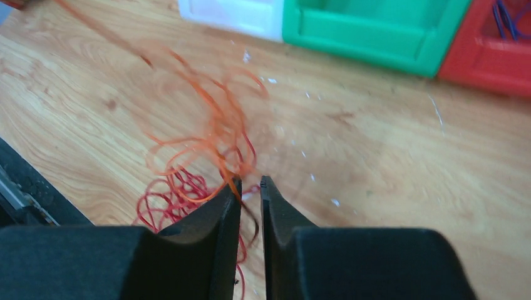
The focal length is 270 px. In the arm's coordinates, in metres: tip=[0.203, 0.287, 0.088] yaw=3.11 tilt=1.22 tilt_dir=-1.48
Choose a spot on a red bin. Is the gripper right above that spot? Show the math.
Red bin: pixel (487, 60)
Spot straight below the gripper: (286, 202)
Gap right in the picture ≈ 0.140 m
Gap up in the picture ≈ 0.075 m
Picture right, in the arm's axes = (cos(yaw), sin(yaw)) = (cos(3.11), sin(3.11)) = (-1.000, 0.032)
Picture up, in the arm's axes = (-sin(yaw), cos(yaw)) = (-0.032, -1.000)
Move = gap right × picture right + gap up × picture up = 0.140 × (-1.000, 0.032) + 0.075 × (-0.032, -1.000) = (-0.142, -0.071) m
Target = tip + move = (0.203, 0.287) + (-0.142, -0.071) = (0.061, 0.216) m
Length of the move = √((-0.142)² + (-0.071)²) = 0.159 m
Lined up (within 0.02 m)? 0.159 ≥ 0.02, so no
